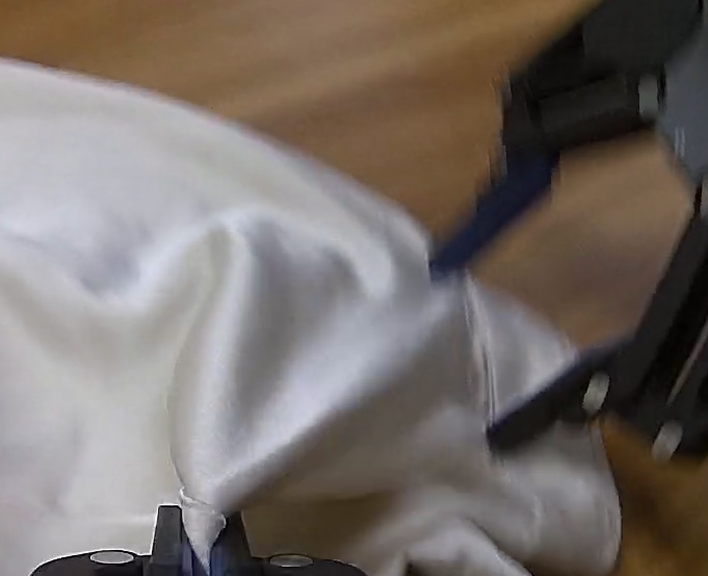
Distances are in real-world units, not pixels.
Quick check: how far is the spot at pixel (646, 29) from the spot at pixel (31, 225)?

23.2 cm.

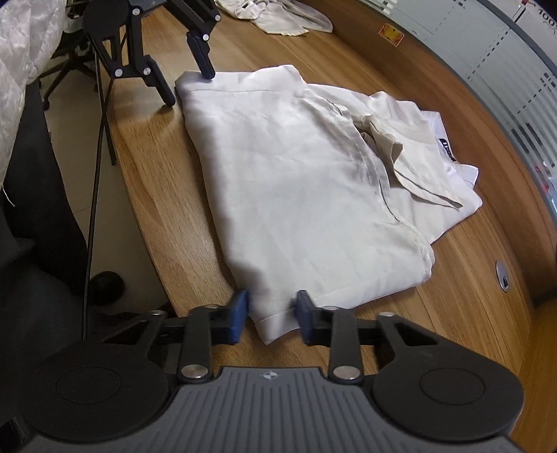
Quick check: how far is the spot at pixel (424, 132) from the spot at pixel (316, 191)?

34.8 cm.

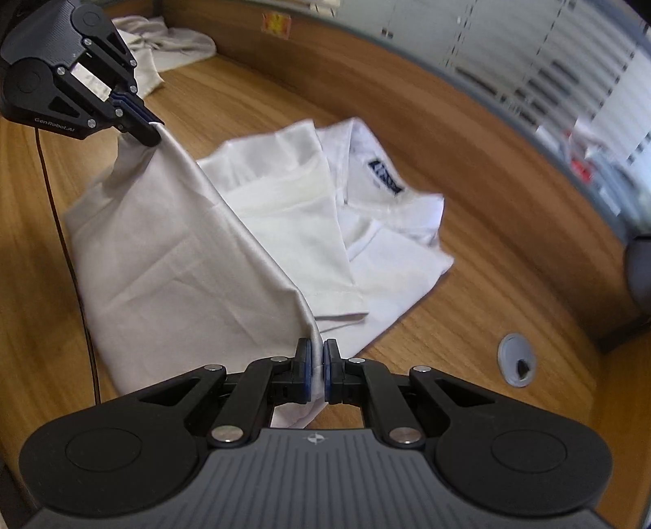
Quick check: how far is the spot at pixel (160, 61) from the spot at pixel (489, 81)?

61.1 cm.

